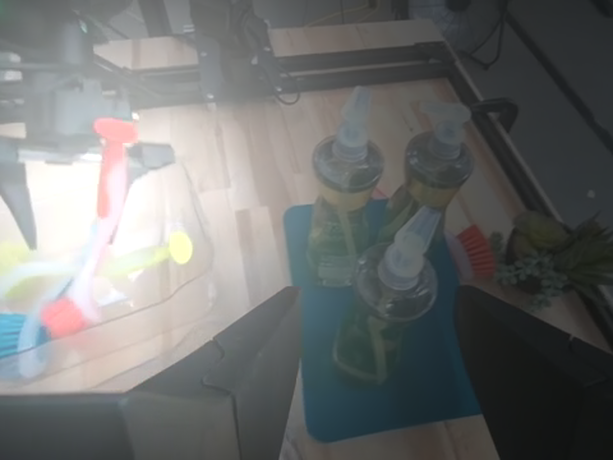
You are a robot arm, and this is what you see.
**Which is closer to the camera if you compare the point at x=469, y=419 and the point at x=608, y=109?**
the point at x=469, y=419

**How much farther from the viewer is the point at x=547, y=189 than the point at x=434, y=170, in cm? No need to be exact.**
around 135 cm

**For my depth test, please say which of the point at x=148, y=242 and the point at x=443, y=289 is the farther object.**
the point at x=148, y=242

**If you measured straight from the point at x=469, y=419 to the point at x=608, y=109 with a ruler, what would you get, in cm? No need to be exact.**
around 225 cm

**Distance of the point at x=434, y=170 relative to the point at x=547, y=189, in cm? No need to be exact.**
around 164 cm

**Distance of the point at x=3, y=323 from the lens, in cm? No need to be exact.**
around 44 cm

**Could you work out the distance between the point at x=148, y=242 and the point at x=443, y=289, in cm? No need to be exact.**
around 37 cm

